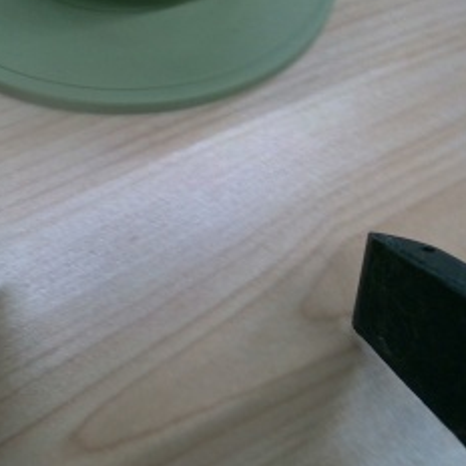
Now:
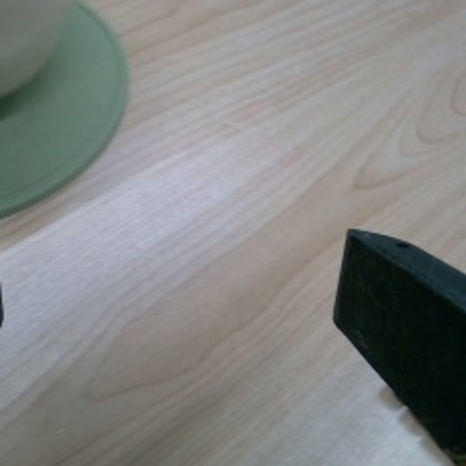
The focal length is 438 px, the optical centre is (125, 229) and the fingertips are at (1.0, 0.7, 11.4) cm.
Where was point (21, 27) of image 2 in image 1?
out of view
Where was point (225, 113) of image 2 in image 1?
[455, 23]
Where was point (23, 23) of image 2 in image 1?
out of view
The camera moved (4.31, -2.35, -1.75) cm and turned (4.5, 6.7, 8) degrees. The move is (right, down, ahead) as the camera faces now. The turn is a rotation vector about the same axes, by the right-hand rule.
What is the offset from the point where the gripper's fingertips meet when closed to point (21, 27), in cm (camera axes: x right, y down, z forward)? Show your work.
Match in image 1: out of view, so can't triangulate
Depth ≈ 12.8 cm
Right of the camera = (x - centre x) × depth / focal length = (21 - 125) × 12.8 / 438 = -3.0 cm
Down from the camera = (y - centre y) × depth / focal length = (27 - 229) × 12.8 / 438 = -5.9 cm
From the fingertips = (right, down, depth) - fingertips = (-3.0, -5.9, 12.8) - (1.0, 0.7, 11.4) = (-4.0, -6.6, 1.4) cm
Between the fingers? no
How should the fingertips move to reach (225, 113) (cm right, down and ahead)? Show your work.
Match in image 1: (455, 23)
Lens distortion: small
Without the rotation = (455, 23) rotated by (-4.5, -6.7, -8) degrees = (346, 41)
Disparity in x = 346 - 225 = 121 px
Pixels from centre = 346 - 125 = 221 px
Depth = (focal length × move right - pixels from centre × move ahead) / disparity = (438 × 4.31 - 221 × (-1.75)) / 121 = (1887.78 - (-386.75)) / 121 = 2274.53 / 121 = 18.8 cm
Right of the camera = (x - centre x) × depth / focal length = (225 - 125) × 18.8 / 438 = 4.3 cm
Down from the camera = (y - centre y) × depth / focal length = (113 - 229) × 18.8 / 438 = -5.0 cm
From the fingertips = (right, down, depth) - fingertips = (4.3, -5.0, 18.8) - (1.0, 0.7, 11.4) = (3.3, -5.7, 7.4) cm
Between the fingers? no
